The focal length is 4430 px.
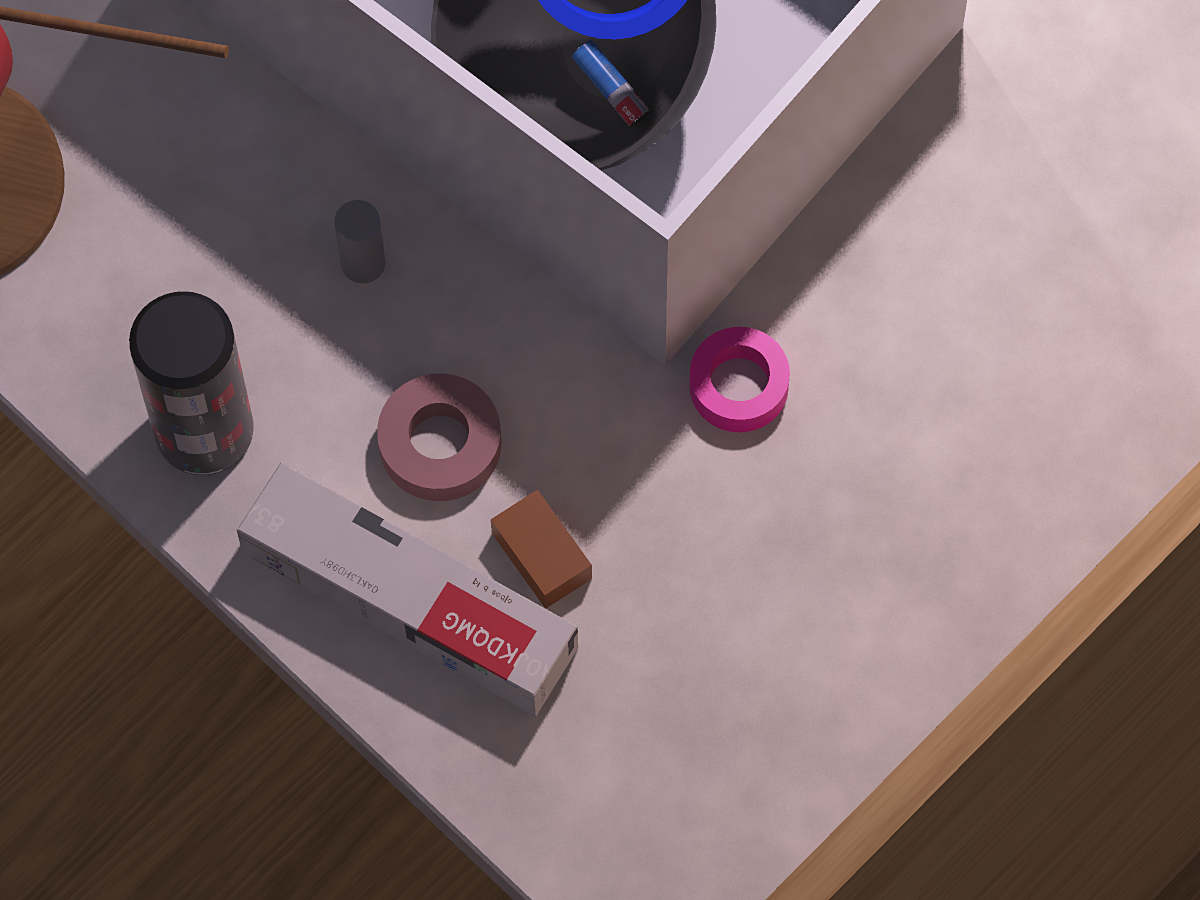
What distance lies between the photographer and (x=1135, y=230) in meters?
2.403

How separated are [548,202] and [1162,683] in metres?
0.405

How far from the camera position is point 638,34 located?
90.74 inches

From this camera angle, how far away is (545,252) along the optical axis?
2366 mm

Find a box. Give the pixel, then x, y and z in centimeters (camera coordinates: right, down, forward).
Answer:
(408, 589), at (-9.9, 7.2, 229.4)

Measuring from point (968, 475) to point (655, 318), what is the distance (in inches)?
7.39

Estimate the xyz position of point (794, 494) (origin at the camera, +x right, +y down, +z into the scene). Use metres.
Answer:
(0.103, 0.024, 2.350)

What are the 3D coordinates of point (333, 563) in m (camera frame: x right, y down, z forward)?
(-0.138, 0.059, 2.299)

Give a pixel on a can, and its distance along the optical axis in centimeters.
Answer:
(192,382), 223.3 centimeters

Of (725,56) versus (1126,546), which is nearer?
(1126,546)

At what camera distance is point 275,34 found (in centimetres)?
239.2

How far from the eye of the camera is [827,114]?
232.2 centimetres

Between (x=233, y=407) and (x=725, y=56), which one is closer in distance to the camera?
(x=233, y=407)

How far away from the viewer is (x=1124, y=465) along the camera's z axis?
7.726 feet

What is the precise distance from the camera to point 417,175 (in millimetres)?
2414

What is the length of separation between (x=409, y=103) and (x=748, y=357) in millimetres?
228

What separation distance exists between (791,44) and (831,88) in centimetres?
15.0

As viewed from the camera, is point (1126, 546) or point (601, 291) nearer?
point (1126, 546)

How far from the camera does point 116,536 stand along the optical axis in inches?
123.26
